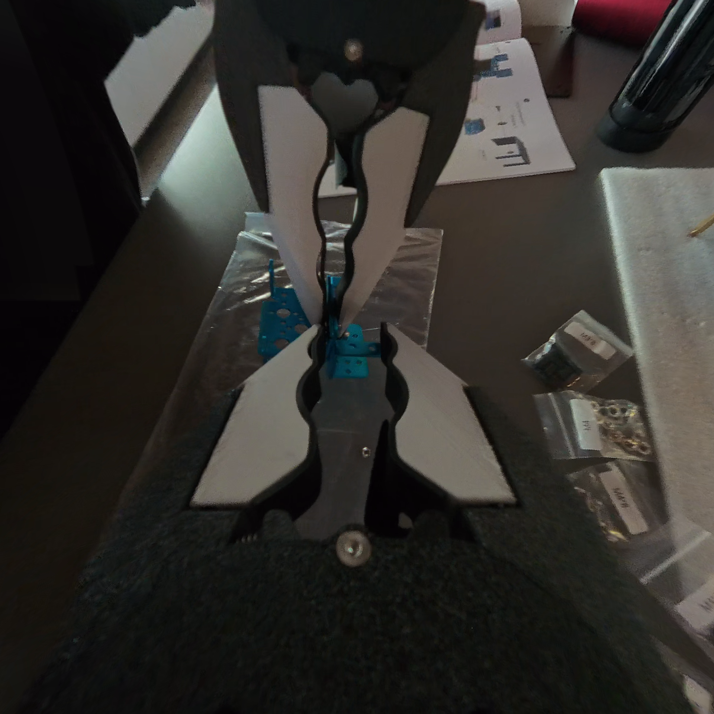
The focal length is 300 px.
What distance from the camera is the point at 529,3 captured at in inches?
14.59

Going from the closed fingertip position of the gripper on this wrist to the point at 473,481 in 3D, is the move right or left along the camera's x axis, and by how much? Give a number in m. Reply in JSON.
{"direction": "right", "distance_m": 0.027}

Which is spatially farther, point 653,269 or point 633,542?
point 653,269

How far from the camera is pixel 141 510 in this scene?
0.061 meters

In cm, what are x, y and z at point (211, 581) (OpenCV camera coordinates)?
(-2.3, 3.6, 4.7)

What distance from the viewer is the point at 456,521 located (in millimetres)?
63

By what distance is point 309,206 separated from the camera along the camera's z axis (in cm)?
12.4

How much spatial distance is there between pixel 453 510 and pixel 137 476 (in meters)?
0.222

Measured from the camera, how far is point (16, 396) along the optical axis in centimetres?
22.6

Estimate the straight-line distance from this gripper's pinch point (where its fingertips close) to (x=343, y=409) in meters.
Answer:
0.072

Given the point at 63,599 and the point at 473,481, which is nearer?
the point at 473,481

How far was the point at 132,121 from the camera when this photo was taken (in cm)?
158.8

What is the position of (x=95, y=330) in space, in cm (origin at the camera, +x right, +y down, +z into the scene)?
(-22.0, -2.3, 25.2)

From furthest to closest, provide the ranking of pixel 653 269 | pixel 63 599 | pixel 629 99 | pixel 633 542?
pixel 629 99 > pixel 653 269 > pixel 63 599 > pixel 633 542

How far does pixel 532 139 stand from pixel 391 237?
25.8 centimetres

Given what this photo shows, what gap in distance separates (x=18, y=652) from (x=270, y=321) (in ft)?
0.773

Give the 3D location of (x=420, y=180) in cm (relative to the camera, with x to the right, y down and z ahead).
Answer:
(2.6, -7.3, 12.4)

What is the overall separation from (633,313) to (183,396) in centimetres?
31.9

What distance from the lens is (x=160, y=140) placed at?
5.486 feet

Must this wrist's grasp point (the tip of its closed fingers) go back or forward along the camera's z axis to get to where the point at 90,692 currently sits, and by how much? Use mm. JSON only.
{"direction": "back", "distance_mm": 115}

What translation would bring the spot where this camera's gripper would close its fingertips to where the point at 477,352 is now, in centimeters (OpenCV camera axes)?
(8.5, 1.2, 5.6)

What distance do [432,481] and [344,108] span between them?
0.147 m

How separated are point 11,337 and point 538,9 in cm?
64.0

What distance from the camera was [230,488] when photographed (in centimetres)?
6.5

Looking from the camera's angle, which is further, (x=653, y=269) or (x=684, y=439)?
(x=653, y=269)

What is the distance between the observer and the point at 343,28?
9.8 centimetres

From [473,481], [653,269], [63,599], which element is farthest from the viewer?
[653,269]
